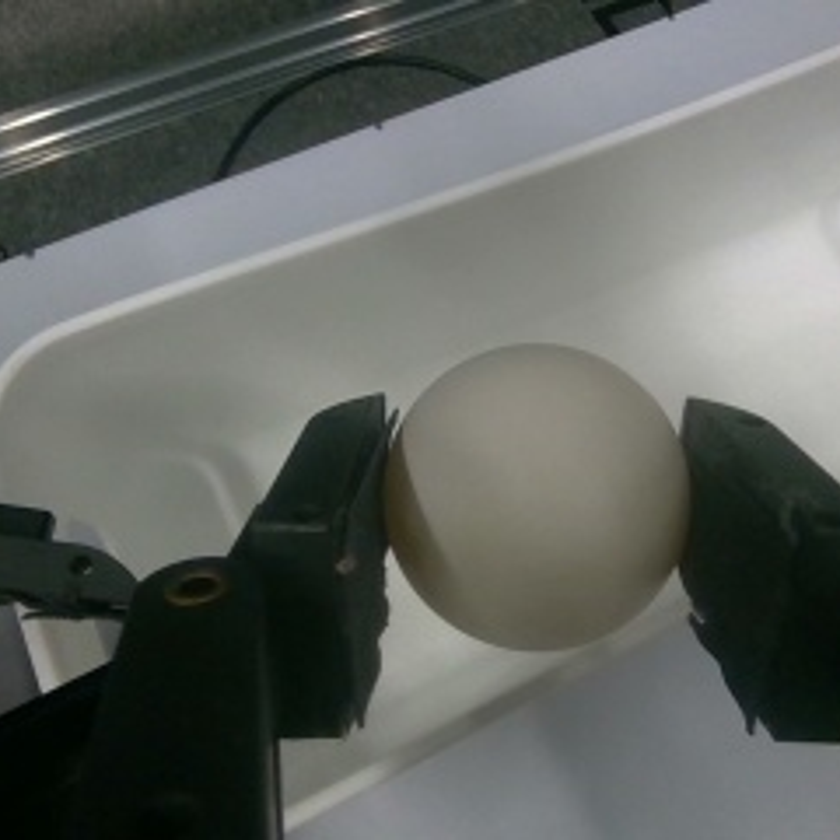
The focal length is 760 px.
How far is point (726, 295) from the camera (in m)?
0.257
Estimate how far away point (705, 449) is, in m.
0.092
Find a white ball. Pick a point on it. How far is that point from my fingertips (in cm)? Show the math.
Where the fingertips would meet: at (517, 463), depth ≈ 11.2 cm
White ball: at (537, 481), depth ≈ 8.6 cm
Ahead = object depth − fingertip depth = 8.6 − 11.2 = -2.6 cm
Right of the fingertips ≈ 0.0 cm
Down from the fingertips ≈ 0.0 cm
Straight-line distance = √(ahead² + right² + down²) = √((-2.6)² + 0.0² + 0.0²) = 2.6 cm
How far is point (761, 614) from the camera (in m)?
0.076
